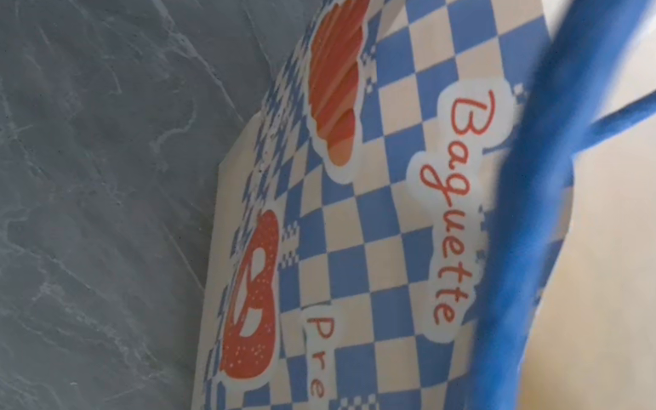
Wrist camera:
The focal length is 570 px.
nearest pick (the surface at (394, 132), the surface at (34, 355)): the surface at (394, 132)
point-to-point distance the surface at (48, 297)–the surface at (432, 124): 10.6 in
the surface at (432, 124) z-depth: 4.5 in
range to the surface at (48, 297): 13.0 in
sensor-to-surface at (510, 207) distance: 2.3 in
